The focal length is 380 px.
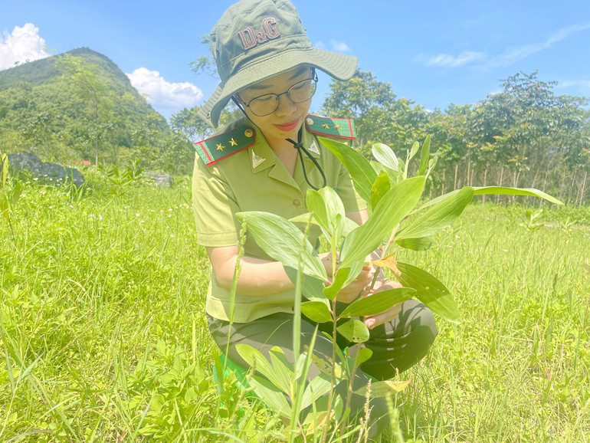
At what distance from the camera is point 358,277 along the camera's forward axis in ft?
2.41

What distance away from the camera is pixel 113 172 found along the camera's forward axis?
13.0ft

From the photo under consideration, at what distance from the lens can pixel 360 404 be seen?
101 centimetres

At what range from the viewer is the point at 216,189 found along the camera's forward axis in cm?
122

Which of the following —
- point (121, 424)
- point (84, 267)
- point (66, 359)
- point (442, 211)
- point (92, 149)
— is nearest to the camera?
point (442, 211)

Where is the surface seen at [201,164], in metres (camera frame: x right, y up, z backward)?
(-0.31, 0.19, -1.25)

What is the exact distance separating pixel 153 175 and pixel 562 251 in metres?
9.02

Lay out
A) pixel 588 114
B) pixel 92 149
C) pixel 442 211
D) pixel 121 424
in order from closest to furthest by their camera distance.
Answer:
1. pixel 442 211
2. pixel 121 424
3. pixel 588 114
4. pixel 92 149

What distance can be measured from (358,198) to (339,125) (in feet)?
0.94

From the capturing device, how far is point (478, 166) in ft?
50.8

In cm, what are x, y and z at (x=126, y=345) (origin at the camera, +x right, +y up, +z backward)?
(-58, -43, -131)

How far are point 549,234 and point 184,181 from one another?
5746mm

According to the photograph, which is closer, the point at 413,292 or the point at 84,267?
the point at 413,292

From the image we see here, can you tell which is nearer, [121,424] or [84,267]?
[121,424]

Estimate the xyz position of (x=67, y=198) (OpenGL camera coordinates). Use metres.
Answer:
(-1.65, 0.17, -2.73)

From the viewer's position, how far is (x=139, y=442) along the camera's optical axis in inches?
35.5

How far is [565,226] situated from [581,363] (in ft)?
6.26

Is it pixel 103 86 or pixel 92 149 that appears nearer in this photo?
pixel 103 86

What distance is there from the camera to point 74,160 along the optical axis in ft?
53.7

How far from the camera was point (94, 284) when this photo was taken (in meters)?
1.51

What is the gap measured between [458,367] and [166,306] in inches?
45.9

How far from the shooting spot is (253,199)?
127 centimetres

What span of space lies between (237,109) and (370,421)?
1110 millimetres
